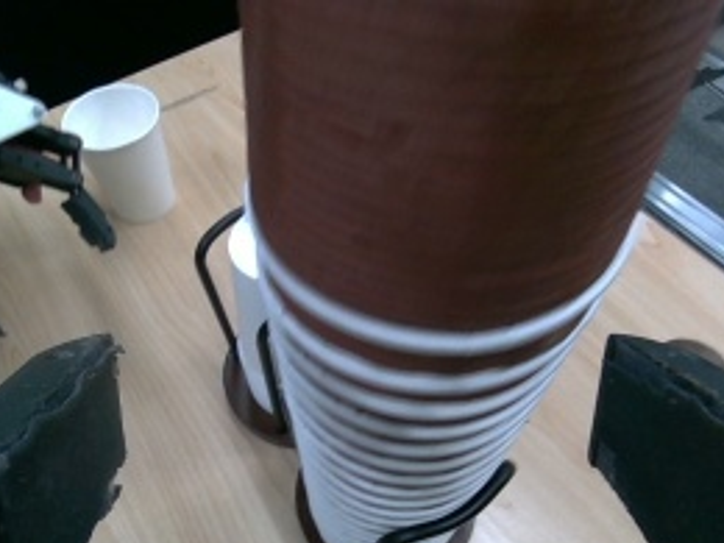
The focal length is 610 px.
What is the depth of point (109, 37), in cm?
133.3
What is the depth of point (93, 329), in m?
0.46
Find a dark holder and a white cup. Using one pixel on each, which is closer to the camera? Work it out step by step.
Dark holder: pixel (265, 424), depth ~ 39.4 cm
White cup: pixel (115, 115), depth ~ 48.7 cm
Depths: 39.4 < 48.7
Closer to the camera: dark holder
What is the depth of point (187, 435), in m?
0.41
